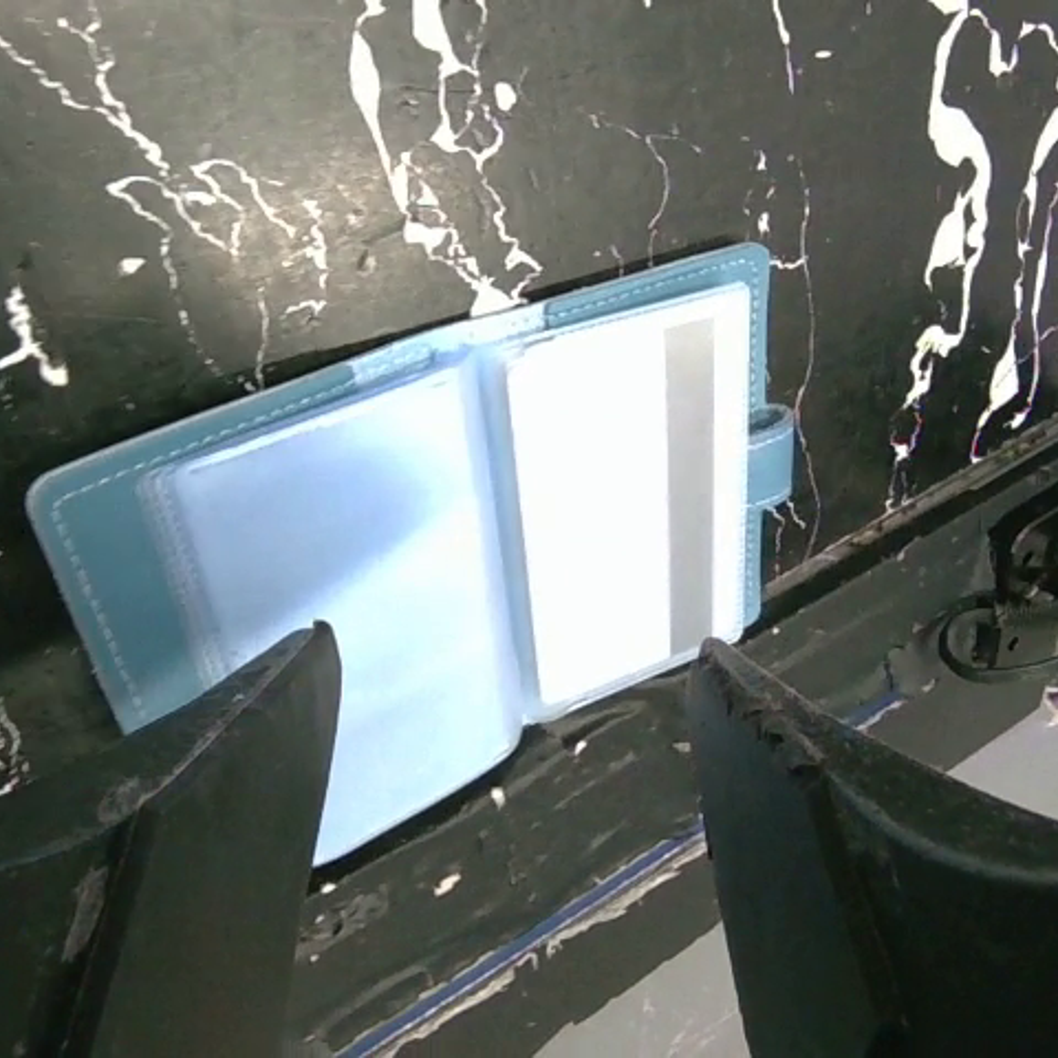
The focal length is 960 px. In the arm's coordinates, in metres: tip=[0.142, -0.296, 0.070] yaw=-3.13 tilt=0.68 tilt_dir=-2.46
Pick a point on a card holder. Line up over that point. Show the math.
Card holder: pixel (481, 497)
Spot straight below the gripper: (392, 547)
Offset right in the image: about 0.020 m
Offset up in the image: about 0.005 m
Image right, in the arm's axes = (cos(yaw), sin(yaw)) = (cos(-3.13), sin(-3.13)) = (-1.000, -0.012)
Image up, in the arm's axes = (-sin(yaw), cos(yaw)) = (0.012, -1.000)
Move = offset right * image right + offset up * image up = 0.020 * (-1.000, -0.012) + 0.005 * (0.012, -1.000) = (-0.020, -0.005) m
Target = tip + move = (0.142, -0.296) + (-0.020, -0.005) = (0.122, -0.301) m
Length of the move = sqrt((-0.020)^2 + (-0.005)^2) = 0.021 m
Lined up before moving (within 0.02 m)? 0.021 >= 0.02, so no
